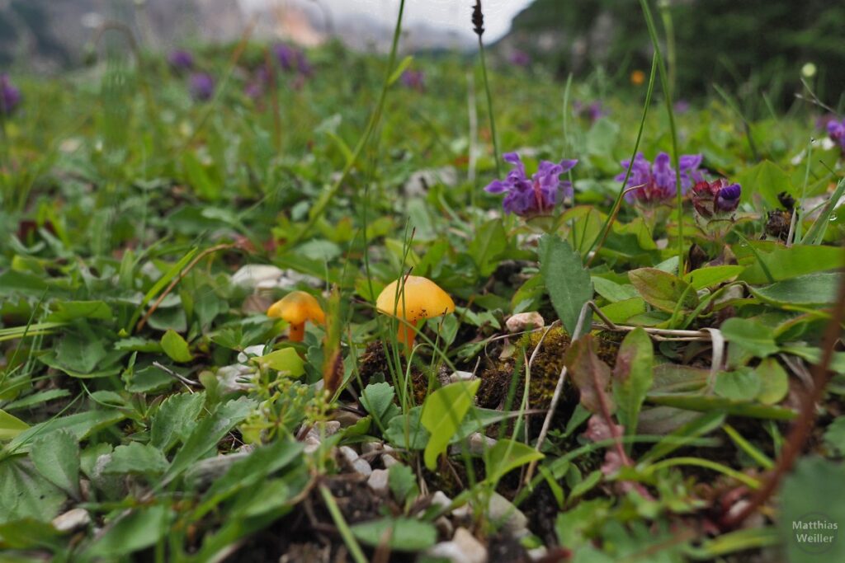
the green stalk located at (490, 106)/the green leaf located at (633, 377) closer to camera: The green leaf
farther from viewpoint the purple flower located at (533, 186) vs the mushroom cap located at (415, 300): The purple flower
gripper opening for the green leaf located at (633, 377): 0.4 in
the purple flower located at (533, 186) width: 1.2 in
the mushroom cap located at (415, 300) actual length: 0.9 in
